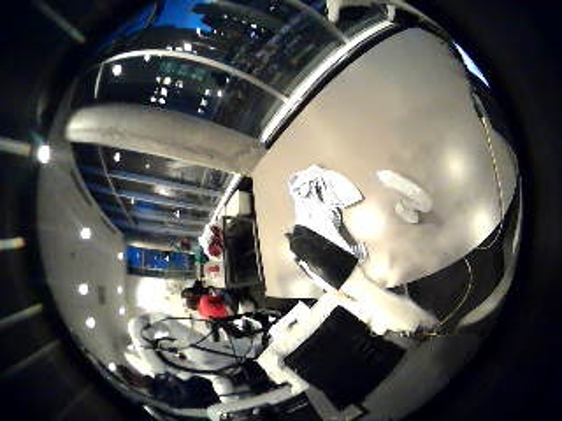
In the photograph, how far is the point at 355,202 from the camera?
1.348 feet

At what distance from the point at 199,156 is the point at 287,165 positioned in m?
1.433

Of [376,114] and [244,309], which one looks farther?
[244,309]

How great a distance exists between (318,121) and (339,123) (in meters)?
0.141

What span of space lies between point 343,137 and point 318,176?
21.1cm

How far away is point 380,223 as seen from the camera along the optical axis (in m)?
0.335

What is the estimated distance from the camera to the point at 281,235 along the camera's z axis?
0.682 m

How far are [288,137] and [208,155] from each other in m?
1.291

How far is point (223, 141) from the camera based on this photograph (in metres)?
1.570

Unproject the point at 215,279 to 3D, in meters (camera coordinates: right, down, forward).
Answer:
(-0.947, 1.090, 1.717)

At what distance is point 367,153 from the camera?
390mm

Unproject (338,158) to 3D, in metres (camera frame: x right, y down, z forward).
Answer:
(0.241, -0.196, 0.489)

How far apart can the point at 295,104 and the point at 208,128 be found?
123.4 cm

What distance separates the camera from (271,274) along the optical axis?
695mm

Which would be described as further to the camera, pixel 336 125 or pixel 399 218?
pixel 336 125

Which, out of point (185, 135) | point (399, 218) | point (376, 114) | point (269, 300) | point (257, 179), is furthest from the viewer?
point (269, 300)

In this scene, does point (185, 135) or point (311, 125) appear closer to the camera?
point (311, 125)

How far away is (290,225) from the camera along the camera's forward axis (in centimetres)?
64.0

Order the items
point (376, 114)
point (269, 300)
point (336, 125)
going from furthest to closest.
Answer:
point (269, 300), point (336, 125), point (376, 114)

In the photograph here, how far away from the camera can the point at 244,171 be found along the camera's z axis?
199.0 centimetres

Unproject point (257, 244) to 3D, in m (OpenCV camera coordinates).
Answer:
(-0.314, 0.561, 1.926)

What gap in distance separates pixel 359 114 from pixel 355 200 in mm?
373

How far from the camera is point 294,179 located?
52.9cm
